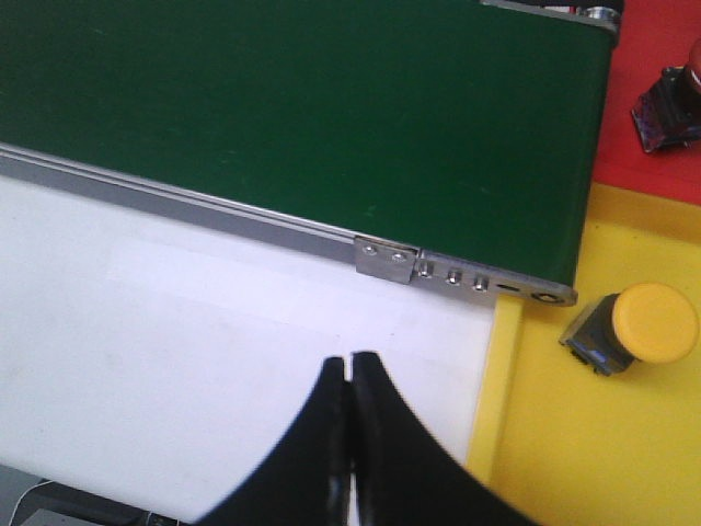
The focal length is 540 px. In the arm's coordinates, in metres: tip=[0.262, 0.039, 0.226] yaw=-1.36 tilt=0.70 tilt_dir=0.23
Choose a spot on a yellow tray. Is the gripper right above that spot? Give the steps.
Yellow tray: at (577, 446)
Where the gripper would land: (366, 425)
Error right in the image ≈ 0.118 m
Error up in the image ≈ -0.012 m
Image right, in the arm's axes = (cos(yaw), sin(yaw)) = (cos(-1.36), sin(-1.36)) = (0.209, -0.978)
Image up, in the arm's axes = (-sin(yaw), cos(yaw)) = (0.978, 0.209)
Move = error right · image right + error up · image up = 0.118 · (0.209, -0.978) + (-0.012) · (0.978, 0.209) = (0.013, -0.118) m
New position = tip + move = (0.262, 0.039) + (0.013, -0.118) = (0.275, -0.079) m
Length of the move = √(0.013² + (-0.118)²) = 0.119 m
Lined up (within 0.02 m)? 0.119 ≥ 0.02, so no
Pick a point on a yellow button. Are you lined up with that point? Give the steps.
Yellow button: at (655, 320)
Where the gripper would land: (366, 425)
Error right in the image ≈ 0.135 m
Error up in the image ≈ 0.043 m
Image right, in the arm's axes = (cos(yaw), sin(yaw)) = (cos(-1.36), sin(-1.36)) = (0.209, -0.978)
Image up, in the arm's axes = (-sin(yaw), cos(yaw)) = (0.978, 0.209)
Move = error right · image right + error up · image up = 0.135 · (0.209, -0.978) + 0.043 · (0.978, 0.209) = (0.070, -0.123) m
New position = tip + move = (0.262, 0.039) + (0.070, -0.123) = (0.332, -0.084) m
Length of the move = √(0.070² + (-0.123)²) = 0.142 m
Lined up (within 0.02 m)? 0.142 ≥ 0.02, so no
